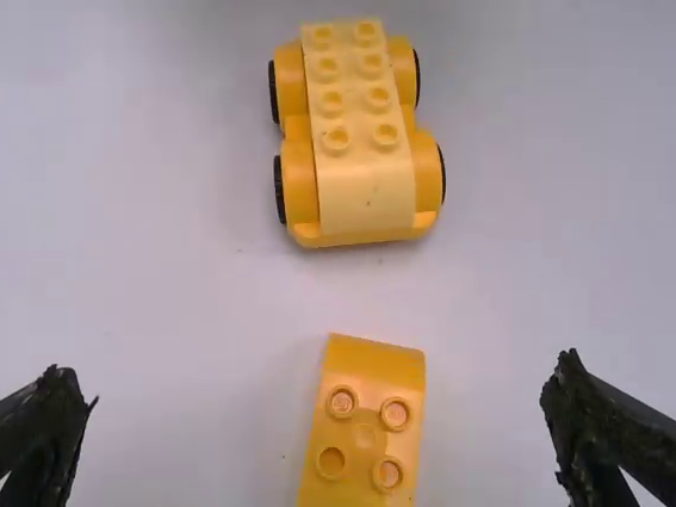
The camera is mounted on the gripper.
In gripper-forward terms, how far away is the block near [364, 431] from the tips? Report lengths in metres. 0.025 metres
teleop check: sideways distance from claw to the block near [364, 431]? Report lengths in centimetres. right: 1.7 centimetres
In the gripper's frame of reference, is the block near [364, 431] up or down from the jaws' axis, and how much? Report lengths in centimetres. down: 4.1 centimetres
